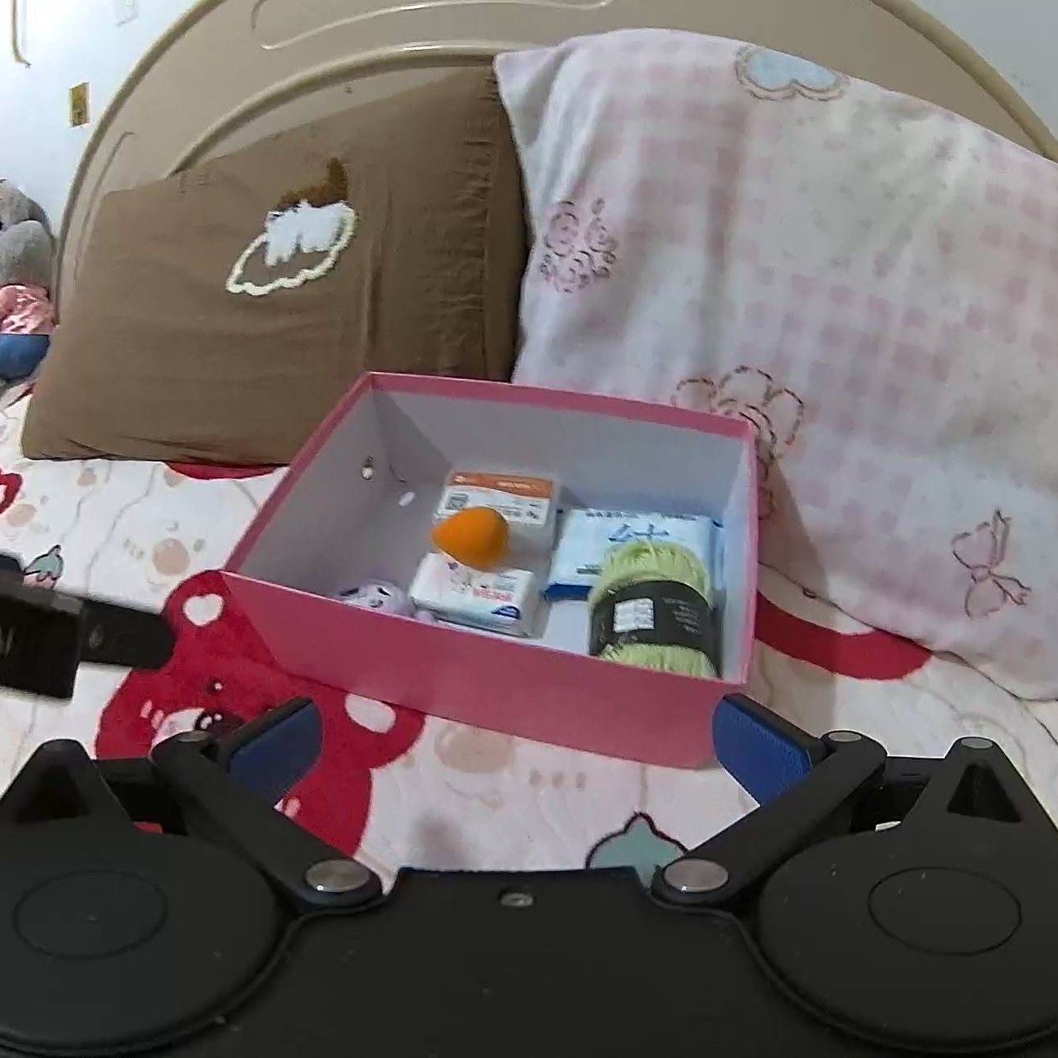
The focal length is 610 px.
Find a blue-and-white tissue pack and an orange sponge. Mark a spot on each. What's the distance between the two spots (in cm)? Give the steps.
Blue-and-white tissue pack: at (591, 531), depth ~ 43.0 cm
Orange sponge: at (474, 534), depth ~ 39.8 cm
Offset in the image plane ~ 8.1 cm
Depth offset = 43.0 - 39.8 = 3.2 cm
Straight-line distance = sqrt(offset in the image plane**2 + depth offset**2) = sqrt(8.1**2 + 3.2**2) = 8.7 cm
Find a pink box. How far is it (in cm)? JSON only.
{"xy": [351, 512], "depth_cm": 44.8}
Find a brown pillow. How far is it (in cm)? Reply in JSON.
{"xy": [360, 240], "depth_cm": 42.0}
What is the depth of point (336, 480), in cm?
41.8
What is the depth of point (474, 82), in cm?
37.3
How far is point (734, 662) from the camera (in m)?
0.280
